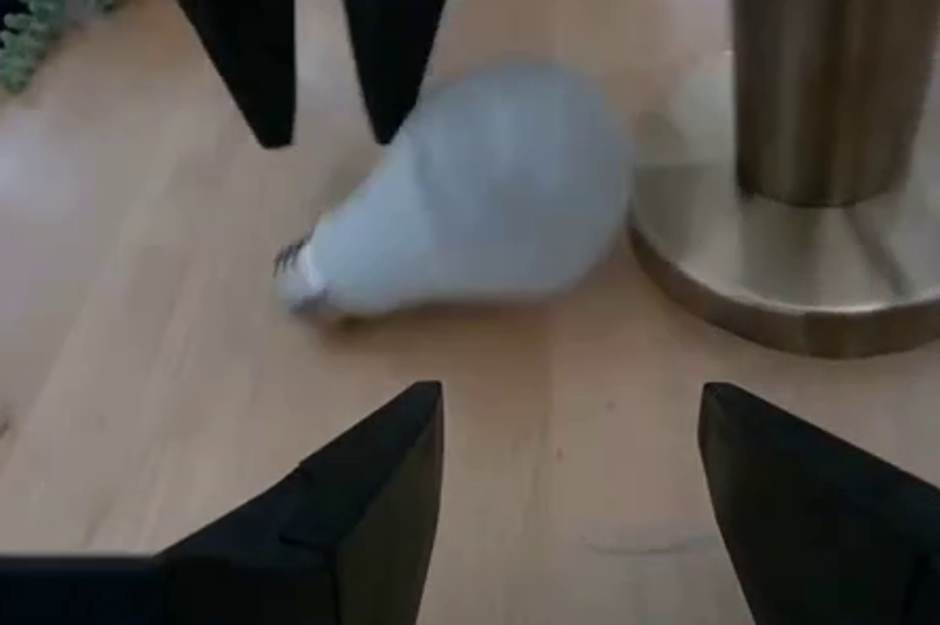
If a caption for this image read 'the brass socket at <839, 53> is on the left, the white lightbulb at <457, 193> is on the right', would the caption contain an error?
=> yes
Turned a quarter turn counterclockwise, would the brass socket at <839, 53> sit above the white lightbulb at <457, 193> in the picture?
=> yes
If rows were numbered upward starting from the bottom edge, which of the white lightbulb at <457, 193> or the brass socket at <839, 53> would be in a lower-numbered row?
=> the white lightbulb
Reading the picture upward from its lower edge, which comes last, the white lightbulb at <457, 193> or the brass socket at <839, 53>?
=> the brass socket
